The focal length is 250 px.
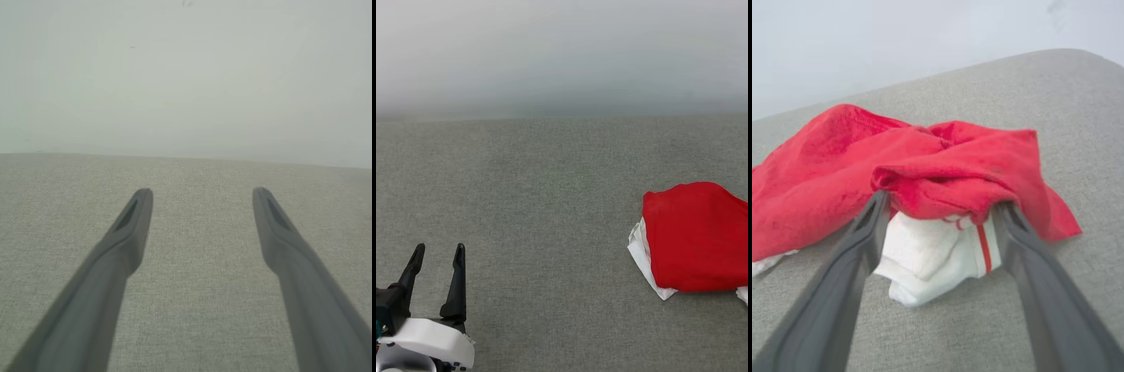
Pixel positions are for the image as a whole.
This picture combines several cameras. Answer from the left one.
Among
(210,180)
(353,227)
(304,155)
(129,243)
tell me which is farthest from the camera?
(304,155)

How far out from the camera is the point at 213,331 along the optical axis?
199 mm

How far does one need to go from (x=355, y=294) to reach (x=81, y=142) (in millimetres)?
631

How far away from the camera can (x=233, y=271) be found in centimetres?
24.3

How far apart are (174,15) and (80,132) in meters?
0.342

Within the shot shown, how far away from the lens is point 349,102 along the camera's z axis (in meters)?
0.581

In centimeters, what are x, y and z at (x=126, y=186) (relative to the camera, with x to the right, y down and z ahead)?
(-8.3, 0.0, 36.2)

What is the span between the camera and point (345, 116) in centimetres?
60.0

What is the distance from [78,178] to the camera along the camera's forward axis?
377 millimetres

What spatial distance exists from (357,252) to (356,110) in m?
0.483

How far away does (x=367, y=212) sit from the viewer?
13.08 inches

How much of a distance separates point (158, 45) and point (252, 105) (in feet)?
0.817

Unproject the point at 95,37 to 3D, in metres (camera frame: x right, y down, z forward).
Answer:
(-0.187, -0.305, 0.521)

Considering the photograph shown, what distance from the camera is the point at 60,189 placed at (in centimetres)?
34.8

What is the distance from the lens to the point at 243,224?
0.298m

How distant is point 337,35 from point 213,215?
51.2cm

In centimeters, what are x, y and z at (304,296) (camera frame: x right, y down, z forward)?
(2.9, 2.8, 6.1)

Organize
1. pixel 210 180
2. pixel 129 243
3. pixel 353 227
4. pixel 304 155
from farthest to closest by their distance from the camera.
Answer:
1. pixel 304 155
2. pixel 210 180
3. pixel 353 227
4. pixel 129 243

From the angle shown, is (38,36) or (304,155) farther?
(304,155)

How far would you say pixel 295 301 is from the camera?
0.206 ft

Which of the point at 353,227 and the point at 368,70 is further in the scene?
the point at 368,70

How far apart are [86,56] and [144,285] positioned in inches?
19.98
